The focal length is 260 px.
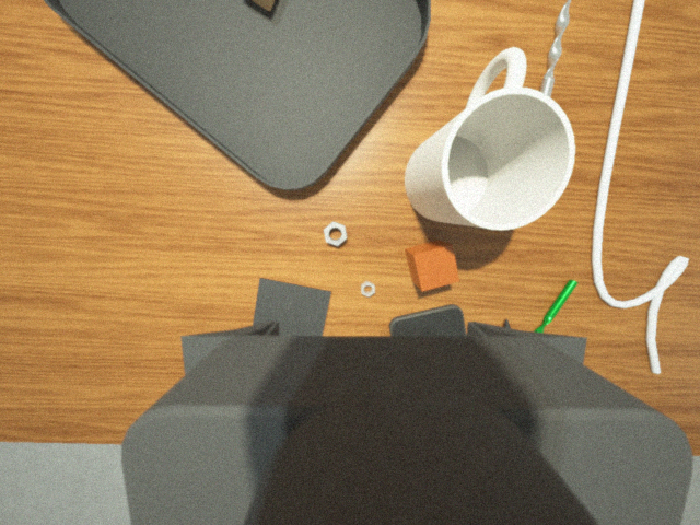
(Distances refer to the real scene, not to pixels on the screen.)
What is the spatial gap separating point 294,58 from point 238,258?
0.178 meters

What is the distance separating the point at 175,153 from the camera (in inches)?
8.99

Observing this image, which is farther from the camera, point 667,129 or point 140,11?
point 667,129

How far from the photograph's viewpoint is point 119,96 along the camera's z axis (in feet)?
0.715

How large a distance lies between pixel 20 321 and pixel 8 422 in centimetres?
12.2

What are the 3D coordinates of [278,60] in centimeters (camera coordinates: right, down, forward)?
(-5.9, -16.6, 21.4)

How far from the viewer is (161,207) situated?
0.237 m

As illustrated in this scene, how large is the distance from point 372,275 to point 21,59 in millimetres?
340

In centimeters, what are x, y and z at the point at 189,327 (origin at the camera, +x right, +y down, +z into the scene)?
(-16.1, 6.5, 26.2)

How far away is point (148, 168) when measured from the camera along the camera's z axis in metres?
0.230

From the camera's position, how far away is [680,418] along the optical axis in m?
0.306

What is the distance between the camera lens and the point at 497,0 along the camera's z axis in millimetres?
213

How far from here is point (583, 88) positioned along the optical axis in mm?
229

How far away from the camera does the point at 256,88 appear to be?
217 millimetres

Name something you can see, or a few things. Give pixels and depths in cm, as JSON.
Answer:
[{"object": "mug", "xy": [494, 155], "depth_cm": 21.9}, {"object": "nut", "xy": [370, 292], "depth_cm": 25.6}, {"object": "tile", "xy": [292, 307], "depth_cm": 25.9}, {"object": "cube", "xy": [432, 265], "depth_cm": 22.3}]

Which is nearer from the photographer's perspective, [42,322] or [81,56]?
[81,56]

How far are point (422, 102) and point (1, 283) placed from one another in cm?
42.4
